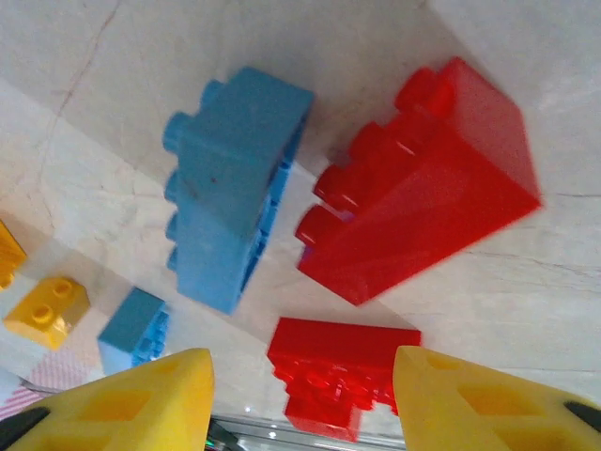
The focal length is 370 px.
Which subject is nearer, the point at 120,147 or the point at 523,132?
the point at 523,132

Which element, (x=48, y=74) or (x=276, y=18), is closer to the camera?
(x=276, y=18)

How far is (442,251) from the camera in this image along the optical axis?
2.73 inches

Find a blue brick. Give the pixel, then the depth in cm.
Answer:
(234, 188), 7.5 cm

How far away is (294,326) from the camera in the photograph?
0.165 m

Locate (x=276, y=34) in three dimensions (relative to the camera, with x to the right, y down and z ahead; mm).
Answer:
(-4, -43, 82)

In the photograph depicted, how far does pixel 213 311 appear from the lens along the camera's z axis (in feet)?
0.618

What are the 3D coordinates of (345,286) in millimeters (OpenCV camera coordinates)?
(11, 14, 86)

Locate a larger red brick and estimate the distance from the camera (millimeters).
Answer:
(427, 183), 60 millimeters

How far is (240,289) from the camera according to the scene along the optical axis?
4.32 inches

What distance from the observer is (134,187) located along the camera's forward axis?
136 millimetres

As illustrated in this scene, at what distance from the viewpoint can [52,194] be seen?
0.513 ft

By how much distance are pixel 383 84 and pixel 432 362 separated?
6.2cm

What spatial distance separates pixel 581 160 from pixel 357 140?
0.163ft

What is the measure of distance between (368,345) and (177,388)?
0.309ft

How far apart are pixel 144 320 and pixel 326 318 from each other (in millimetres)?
95

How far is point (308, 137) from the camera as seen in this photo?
98 millimetres

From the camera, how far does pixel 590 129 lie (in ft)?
0.250

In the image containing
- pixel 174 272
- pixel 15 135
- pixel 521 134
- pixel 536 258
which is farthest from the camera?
pixel 174 272
